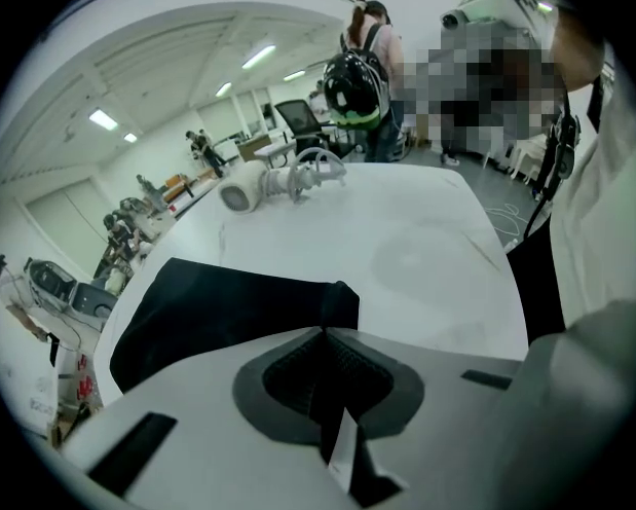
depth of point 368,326 0.127 m
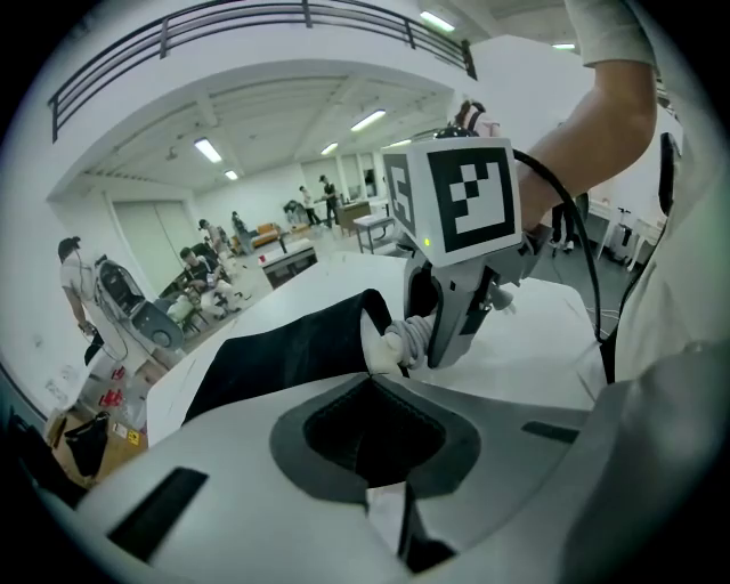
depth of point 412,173 0.078 m
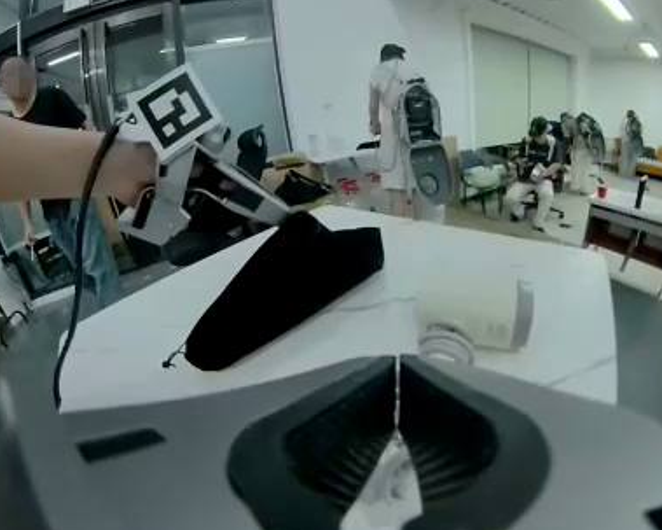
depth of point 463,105 2.675 m
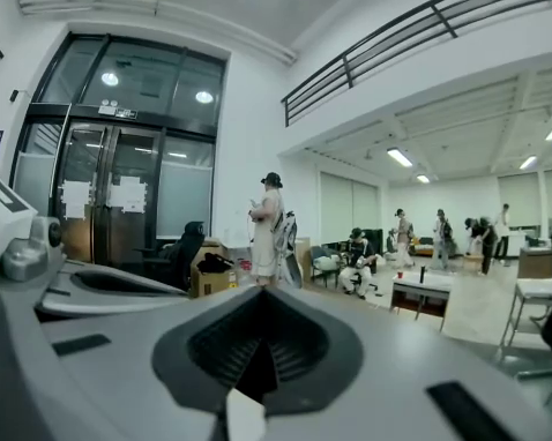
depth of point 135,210 2.144 m
